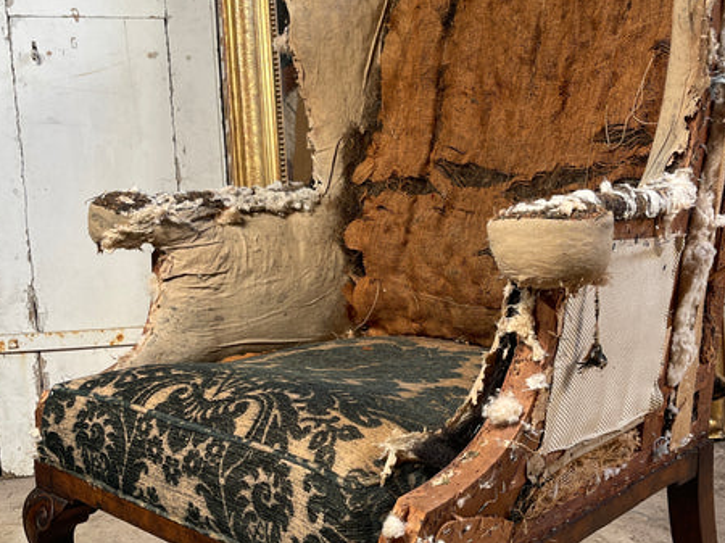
Distance of the green floral seat cushion located at 265,447 from the lens?
I'd say 1.25 meters.
